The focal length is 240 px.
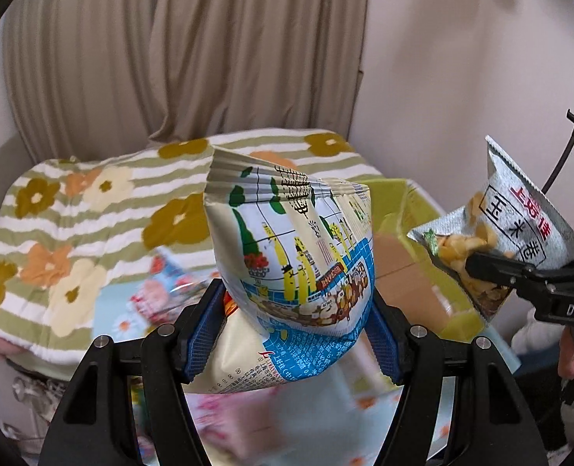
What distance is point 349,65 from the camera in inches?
42.71

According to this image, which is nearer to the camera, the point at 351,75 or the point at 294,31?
the point at 294,31

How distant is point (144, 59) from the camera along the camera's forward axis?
817 mm

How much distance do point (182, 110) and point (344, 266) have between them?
1.355 m

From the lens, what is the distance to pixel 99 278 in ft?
1.786

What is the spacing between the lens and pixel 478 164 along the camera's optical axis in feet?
2.037

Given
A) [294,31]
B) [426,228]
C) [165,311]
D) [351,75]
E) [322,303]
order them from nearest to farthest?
[322,303], [426,228], [165,311], [294,31], [351,75]

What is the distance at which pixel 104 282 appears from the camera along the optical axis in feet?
1.778

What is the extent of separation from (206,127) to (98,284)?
3.530 feet

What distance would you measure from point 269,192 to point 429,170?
104.1 centimetres

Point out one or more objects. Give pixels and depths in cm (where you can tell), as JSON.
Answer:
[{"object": "bed", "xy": [80, 226]}, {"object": "blue-and-white snack bag", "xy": [293, 249], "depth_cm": 7.3}]

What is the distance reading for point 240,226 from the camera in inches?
2.58

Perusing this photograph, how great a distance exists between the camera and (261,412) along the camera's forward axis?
0.767ft

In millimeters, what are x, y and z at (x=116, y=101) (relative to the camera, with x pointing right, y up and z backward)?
(-946, 708, -908)

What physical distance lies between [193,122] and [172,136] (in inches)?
6.21

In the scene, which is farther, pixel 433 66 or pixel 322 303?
pixel 433 66

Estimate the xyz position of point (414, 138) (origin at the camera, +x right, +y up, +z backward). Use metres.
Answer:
(0.576, 0.423, -0.910)

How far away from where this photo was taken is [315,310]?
0.075 m
